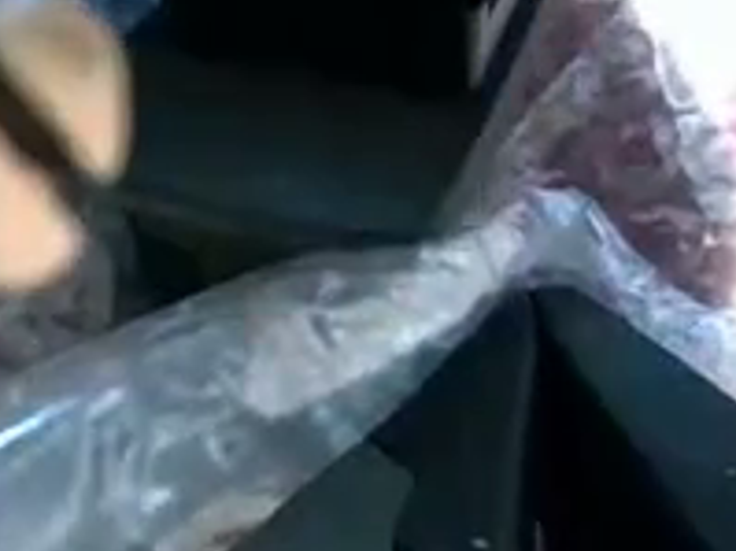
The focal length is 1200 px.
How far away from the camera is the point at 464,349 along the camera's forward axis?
0.298 feet

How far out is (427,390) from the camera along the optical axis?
84mm

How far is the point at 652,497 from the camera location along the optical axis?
0.070 meters

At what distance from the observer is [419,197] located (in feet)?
0.330

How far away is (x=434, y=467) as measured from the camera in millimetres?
72

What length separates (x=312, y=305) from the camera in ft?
0.399

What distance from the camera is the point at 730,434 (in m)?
0.075

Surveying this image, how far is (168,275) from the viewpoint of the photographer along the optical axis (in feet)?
0.420
